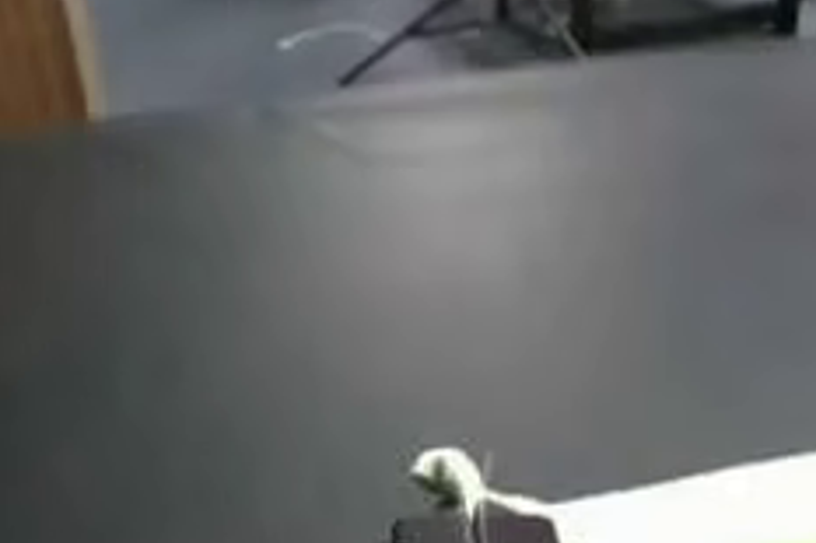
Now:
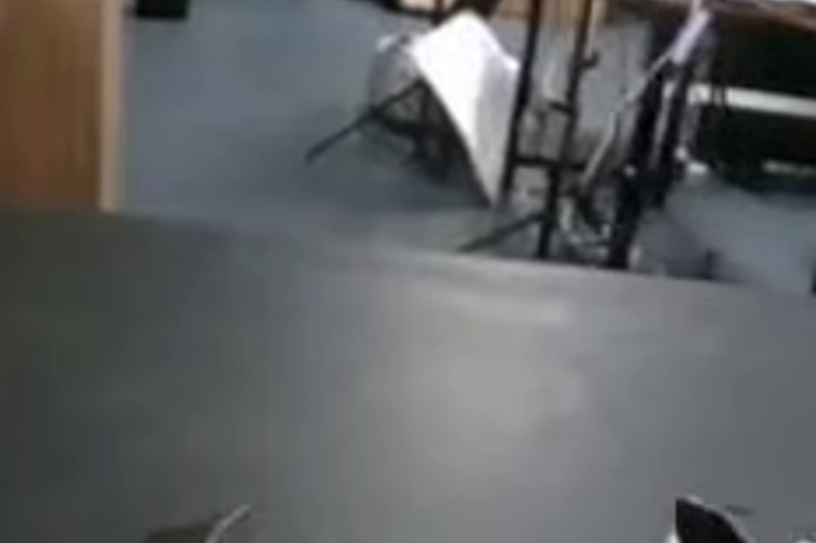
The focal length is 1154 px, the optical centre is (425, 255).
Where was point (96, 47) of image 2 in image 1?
out of view
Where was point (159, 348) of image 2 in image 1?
[287, 269]
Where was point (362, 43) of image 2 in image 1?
out of view
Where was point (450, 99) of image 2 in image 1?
out of view
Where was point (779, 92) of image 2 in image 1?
out of view
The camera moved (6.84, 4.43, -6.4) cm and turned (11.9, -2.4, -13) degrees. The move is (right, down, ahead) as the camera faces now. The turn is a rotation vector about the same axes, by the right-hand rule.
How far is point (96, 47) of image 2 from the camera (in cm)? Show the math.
Same point in image 1: out of view, so can't triangulate
Depth by eye ≈ 101.5 cm
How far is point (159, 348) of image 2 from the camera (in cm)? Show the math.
Same point in image 1: (287, 269)
Lens distortion: small
Without the rotation = (287, 269) rotated by (-11.9, 2.4, 13) degrees = (306, 483)
Parallax in x = 306 - 159 = 147 px
Pixels from centre = 306 - 425 = -119 px
Depth = (focal length × move right - pixels from centre × move ahead) / parallax = (1154 × 6.84 - (-119) × (-6.4)) / 147 = (7893.36 - 761.6) / 147 = 7131.76 / 147 = 48.5 cm
